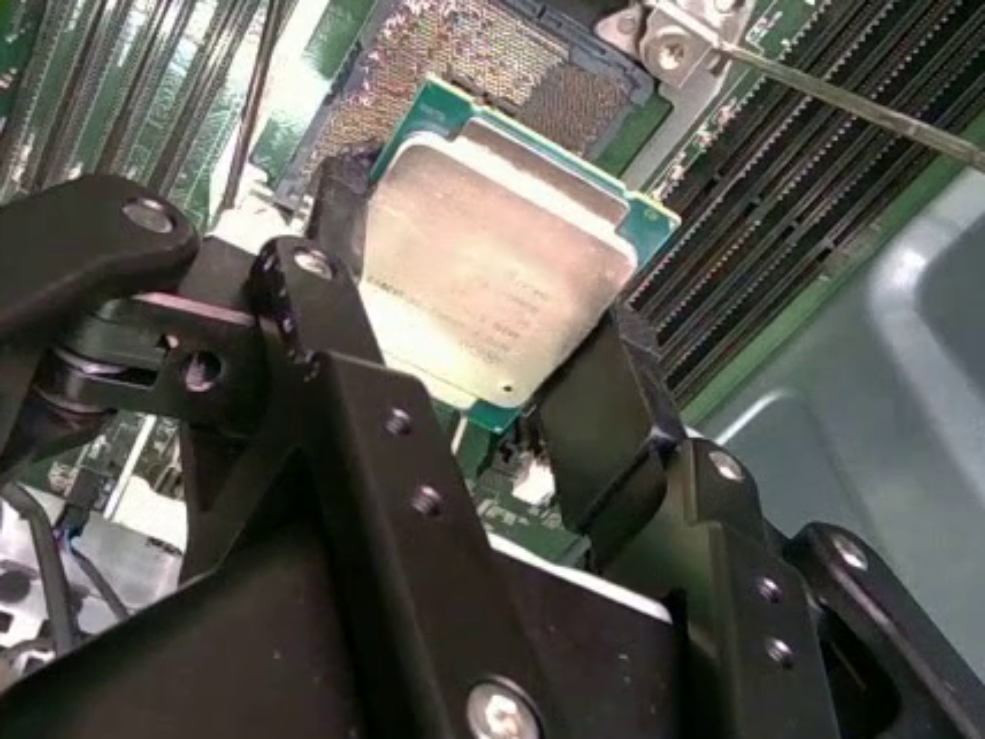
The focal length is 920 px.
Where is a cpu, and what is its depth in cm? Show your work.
Location: (495, 247)
Edges: (370, 192), (591, 326)
Apparent span = √((591 − 370)² + (326 − 192)²) = 258 px
Physical span ≈ 4.3 cm
Distance = focal length × physical span / apparent span = 920 × 4.3 / 258 = 15.3 cm
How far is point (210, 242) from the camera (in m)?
0.12
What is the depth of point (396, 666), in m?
0.07
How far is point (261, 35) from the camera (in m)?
0.17
